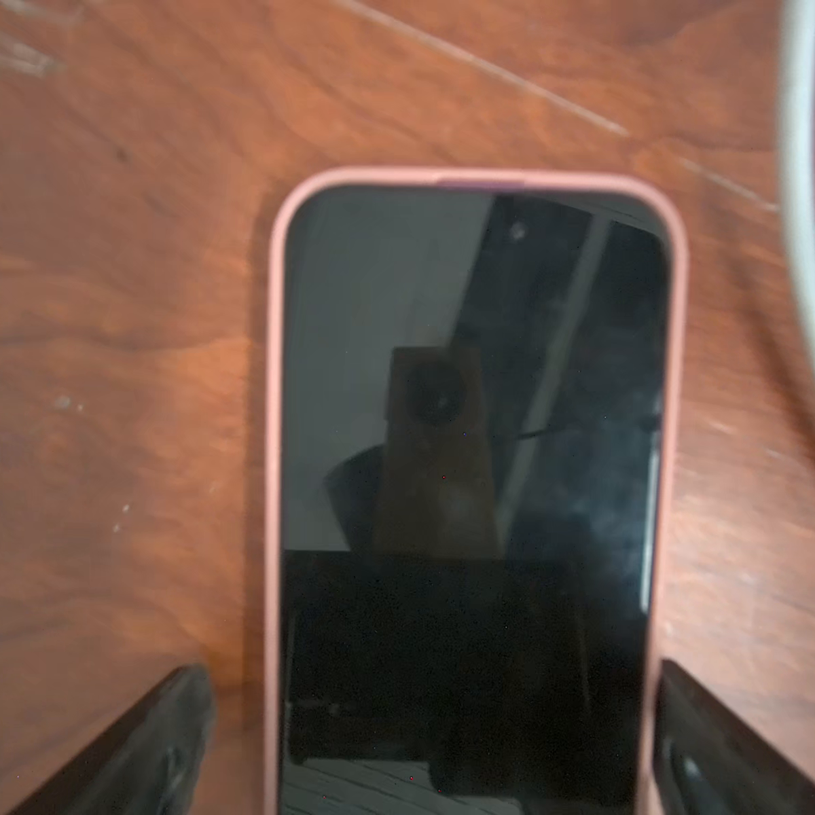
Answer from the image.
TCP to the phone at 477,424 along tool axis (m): 0.02
